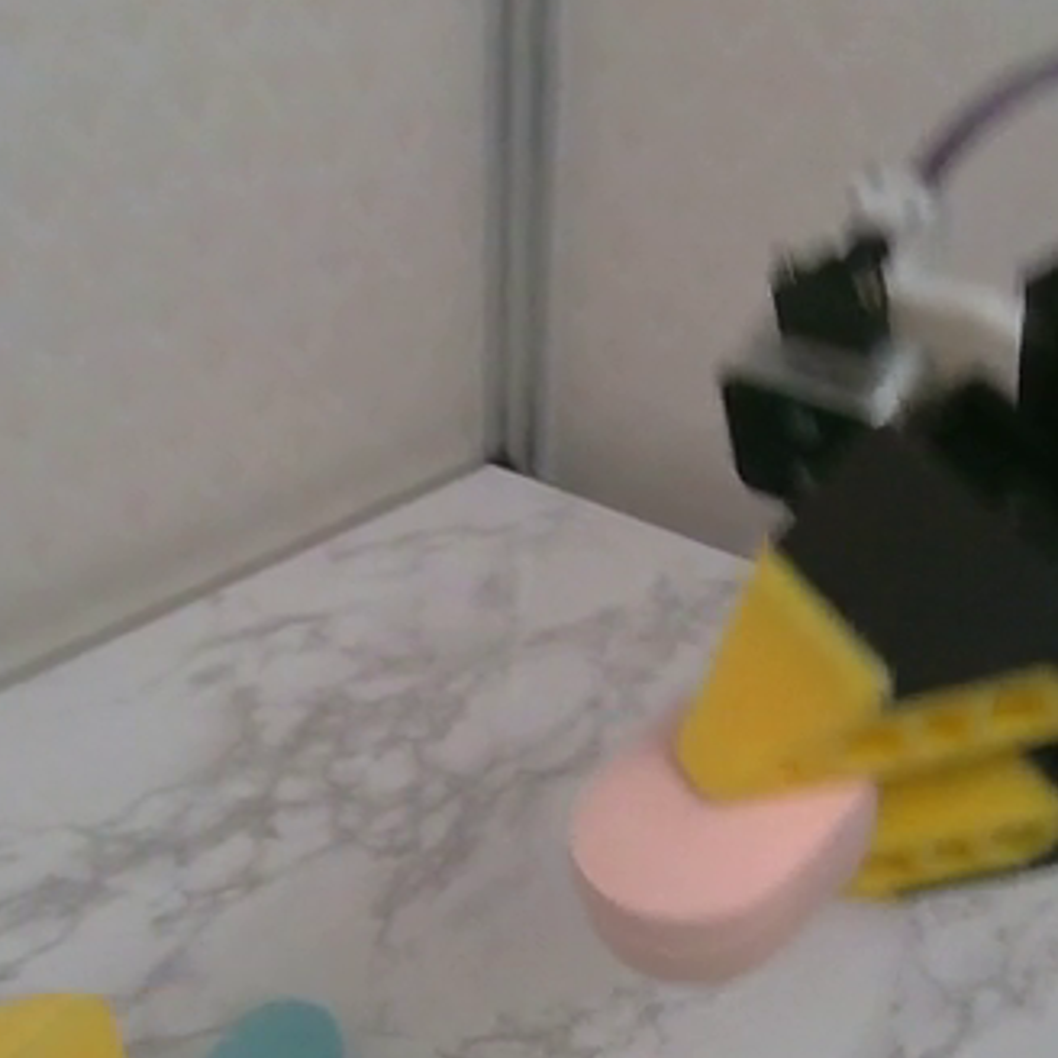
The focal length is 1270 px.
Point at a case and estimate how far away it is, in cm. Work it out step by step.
Position in the image: (701, 862)
Opposite edges: (571, 820), (827, 900)
Size in pixels = sqrt((827 - 571)^2 + (900 - 820)^2) = 268 px
Real size: about 4.4 cm
Distance from the camera = focal length * real size / size in pixels = 1270 * 4.4 / 268 = 20.9 cm
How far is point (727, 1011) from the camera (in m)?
0.494
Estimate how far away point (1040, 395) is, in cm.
21.6
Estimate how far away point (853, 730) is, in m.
0.197
